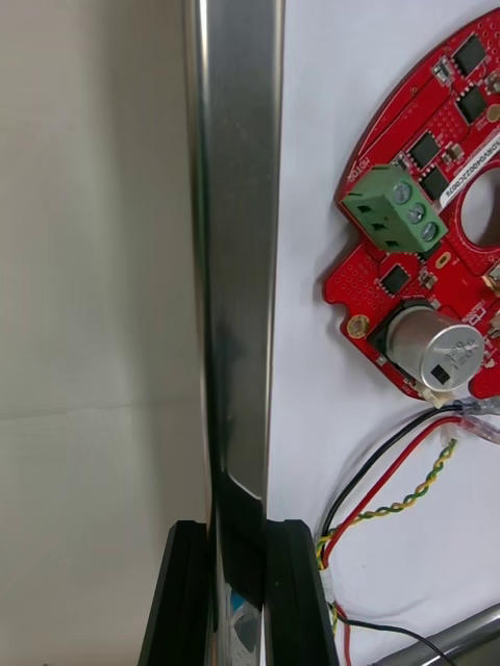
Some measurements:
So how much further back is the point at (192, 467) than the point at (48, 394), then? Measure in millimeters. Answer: 26 mm
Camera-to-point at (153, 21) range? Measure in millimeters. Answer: 90 mm
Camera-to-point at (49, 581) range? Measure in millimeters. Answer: 162 mm
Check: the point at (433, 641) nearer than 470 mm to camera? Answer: yep
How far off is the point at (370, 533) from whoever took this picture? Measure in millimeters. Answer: 196 mm
